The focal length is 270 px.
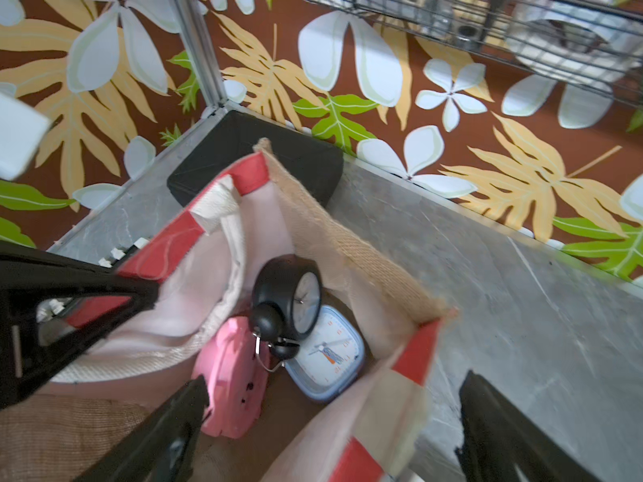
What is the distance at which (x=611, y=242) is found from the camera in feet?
1.31

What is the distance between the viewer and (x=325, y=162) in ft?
1.44

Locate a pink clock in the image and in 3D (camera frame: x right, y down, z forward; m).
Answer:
(232, 376), at (-0.081, 0.116, 0.251)

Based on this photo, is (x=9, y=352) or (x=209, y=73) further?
(x=209, y=73)

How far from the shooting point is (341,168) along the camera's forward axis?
1.530 ft

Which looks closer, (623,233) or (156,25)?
(623,233)

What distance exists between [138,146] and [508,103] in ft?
2.11

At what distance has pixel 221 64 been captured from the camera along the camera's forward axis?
1.903ft

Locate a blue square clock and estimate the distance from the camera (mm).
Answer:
[328, 355], 331 mm

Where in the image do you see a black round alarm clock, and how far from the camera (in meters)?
(290,297), 0.276 meters

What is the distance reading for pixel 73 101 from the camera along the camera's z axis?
16.89 inches

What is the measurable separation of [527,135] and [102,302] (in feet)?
1.60

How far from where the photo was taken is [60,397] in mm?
221

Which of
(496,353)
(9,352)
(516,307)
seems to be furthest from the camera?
(516,307)

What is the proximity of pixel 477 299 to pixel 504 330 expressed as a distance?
51 mm

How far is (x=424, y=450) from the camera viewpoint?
31.6cm

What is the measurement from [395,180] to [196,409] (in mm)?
483

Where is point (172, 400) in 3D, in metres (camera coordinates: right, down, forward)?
(-0.044, 0.044, 0.081)

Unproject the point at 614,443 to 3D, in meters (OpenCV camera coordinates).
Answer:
(0.353, 0.228, 0.316)

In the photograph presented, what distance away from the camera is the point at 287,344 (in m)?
0.29
